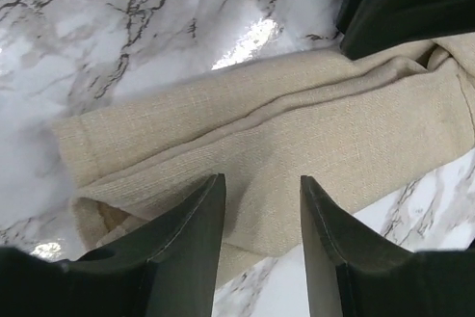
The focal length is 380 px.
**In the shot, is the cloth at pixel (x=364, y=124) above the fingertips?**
yes

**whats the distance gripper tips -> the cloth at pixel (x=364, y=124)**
about 7.1 centimeters

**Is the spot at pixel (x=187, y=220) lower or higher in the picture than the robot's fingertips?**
lower

